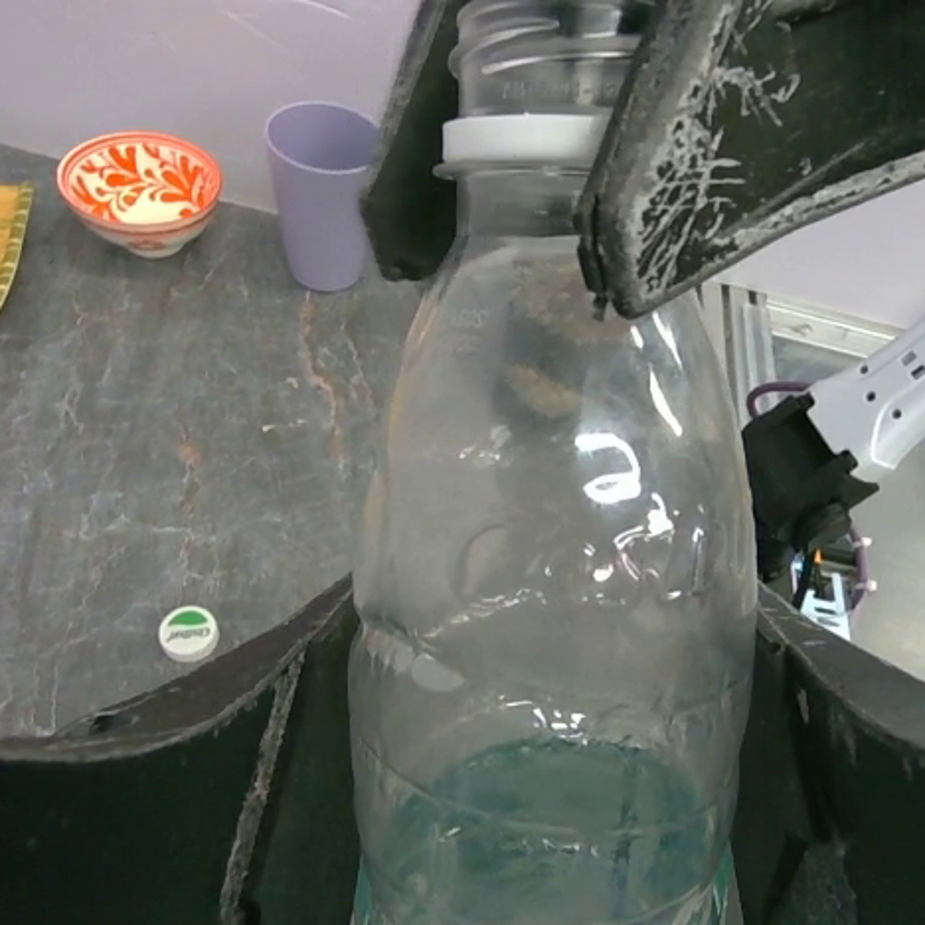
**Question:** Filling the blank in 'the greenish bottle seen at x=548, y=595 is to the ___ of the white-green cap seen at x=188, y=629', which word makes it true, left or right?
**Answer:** right

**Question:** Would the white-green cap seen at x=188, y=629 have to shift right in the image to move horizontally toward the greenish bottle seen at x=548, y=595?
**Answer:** yes

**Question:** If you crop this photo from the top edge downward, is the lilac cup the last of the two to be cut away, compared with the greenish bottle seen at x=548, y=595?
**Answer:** no

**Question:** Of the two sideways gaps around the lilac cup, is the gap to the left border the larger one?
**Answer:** no

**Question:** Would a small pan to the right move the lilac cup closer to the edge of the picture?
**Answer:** yes

